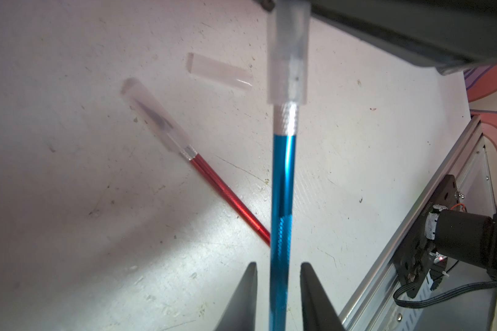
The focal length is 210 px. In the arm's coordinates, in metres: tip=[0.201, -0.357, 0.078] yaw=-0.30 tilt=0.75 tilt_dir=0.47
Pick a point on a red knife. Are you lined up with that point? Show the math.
Red knife: pixel (228, 198)
Going straight down, the gripper lands at: (279, 275)
Offset right in the picture ≈ -0.003 m
Offset up in the picture ≈ 0.025 m
Picture right, in the arm's axes = (cos(yaw), sin(yaw)) = (cos(-0.30), sin(-0.30)) = (0.955, -0.296)
Picture up, in the arm's axes = (-sin(yaw), cos(yaw)) = (0.296, 0.955)
Move = offset right * picture right + offset up * picture up = -0.003 * (0.955, -0.296) + 0.025 * (0.296, 0.955) = (0.005, 0.025) m
Goal = tip + move = (0.201, -0.357) + (0.005, 0.025) = (0.206, -0.332) m
Length of the move = sqrt(0.005^2 + 0.025^2) = 0.025 m
Lined up (within 0.02 m)? 0.025 >= 0.02, so no
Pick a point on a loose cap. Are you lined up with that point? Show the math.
Loose cap: pixel (219, 71)
Going straight down, the gripper lands at: (279, 275)
Offset right in the picture ≈ -0.009 m
Offset up in the picture ≈ 0.108 m
Picture right, in the arm's axes = (cos(yaw), sin(yaw)) = (cos(-0.30), sin(-0.30)) = (0.955, -0.296)
Picture up, in the arm's axes = (-sin(yaw), cos(yaw)) = (0.296, 0.955)
Move = offset right * picture right + offset up * picture up = -0.009 * (0.955, -0.296) + 0.108 * (0.296, 0.955) = (0.023, 0.106) m
Goal = tip + move = (0.201, -0.357) + (0.023, 0.106) = (0.224, -0.251) m
Length of the move = sqrt(0.023^2 + 0.106^2) = 0.108 m
Lined up (within 0.02 m)? 0.108 >= 0.02, so no
